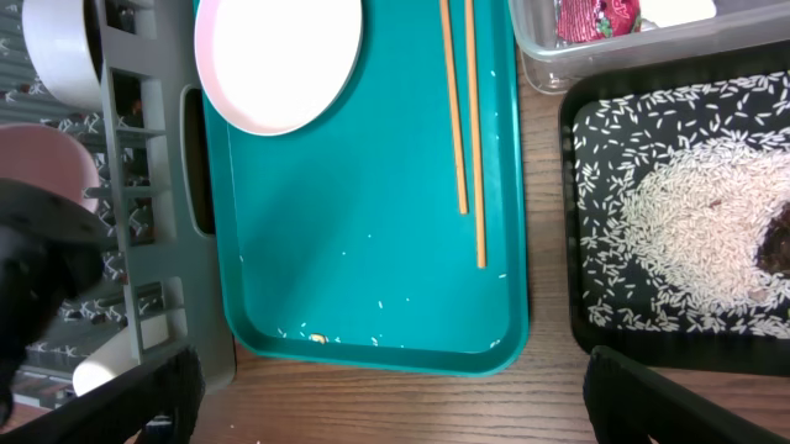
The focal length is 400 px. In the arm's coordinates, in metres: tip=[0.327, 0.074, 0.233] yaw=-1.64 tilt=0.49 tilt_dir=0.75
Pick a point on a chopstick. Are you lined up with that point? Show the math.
Chopstick: pixel (459, 141)
Where the gripper would land: (503, 238)
Gap right in the image ≈ -0.035 m
Gap up in the image ≈ 0.076 m
Image right, in the arm's axes = (cos(yaw), sin(yaw)) = (cos(-1.64), sin(-1.64)) = (-0.069, -0.998)
Image up, in the arm's axes = (-sin(yaw), cos(yaw)) = (0.998, -0.069)
Move = gap right × image right + gap up × image up = -0.035 × (-0.069, -0.998) + 0.076 × (0.998, -0.069) = (0.078, 0.030) m
Goal = tip + move = (0.327, 0.074) + (0.078, 0.030) = (0.405, 0.104) m
Length of the move = √(0.078² + 0.030²) = 0.084 m
Lined up (within 0.02 m)? 0.084 ≥ 0.02, so no
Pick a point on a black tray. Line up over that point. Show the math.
Black tray: pixel (725, 352)
Where the gripper would land: (503, 238)
Gap right in the image ≈ 0.146 m
Gap up in the image ≈ -0.067 m
Image right, in the arm's axes = (cos(yaw), sin(yaw)) = (cos(-1.64), sin(-1.64)) = (-0.069, -0.998)
Image up, in the arm's axes = (-sin(yaw), cos(yaw)) = (0.998, -0.069)
Move = gap right × image right + gap up × image up = 0.146 × (-0.069, -0.998) + (-0.067) × (0.998, -0.069) = (-0.077, -0.141) m
Goal = tip + move = (0.327, 0.074) + (-0.077, -0.141) = (0.250, -0.067) m
Length of the move = √((-0.077)² + (-0.141)²) = 0.161 m
Lined up to begin with (within 0.02 m)? 0.161 ≥ 0.02, so no
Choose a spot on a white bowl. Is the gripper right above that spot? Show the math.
White bowl: pixel (275, 45)
Where the gripper would land: (503, 238)
Gap right in the image ≈ -0.213 m
Gap up in the image ≈ 0.172 m
Image right, in the arm's axes = (cos(yaw), sin(yaw)) = (cos(-1.64), sin(-1.64)) = (-0.069, -0.998)
Image up, in the arm's axes = (-sin(yaw), cos(yaw)) = (0.998, -0.069)
Move = gap right × image right + gap up × image up = -0.213 × (-0.069, -0.998) + 0.172 × (0.998, -0.069) = (0.186, 0.201) m
Goal = tip + move = (0.327, 0.074) + (0.186, 0.201) = (0.513, 0.275) m
Length of the move = √(0.186² + 0.201²) = 0.274 m
Lined up (within 0.02 m)? 0.274 ≥ 0.02, so no
